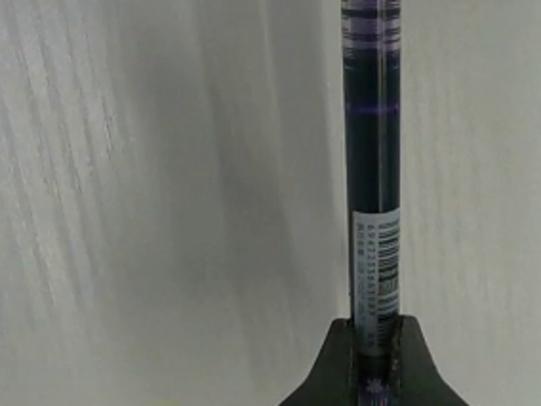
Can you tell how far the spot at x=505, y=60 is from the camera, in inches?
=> approx. 6.1 in
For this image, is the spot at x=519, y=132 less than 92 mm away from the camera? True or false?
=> false
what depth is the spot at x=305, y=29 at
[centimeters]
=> approx. 15.0 cm
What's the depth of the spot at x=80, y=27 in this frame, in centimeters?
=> approx. 14.6 cm
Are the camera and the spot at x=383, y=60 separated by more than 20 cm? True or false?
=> false
